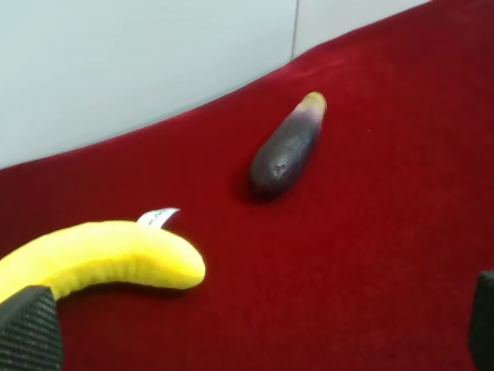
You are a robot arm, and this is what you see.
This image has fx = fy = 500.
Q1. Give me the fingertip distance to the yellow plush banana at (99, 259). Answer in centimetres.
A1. 27.1

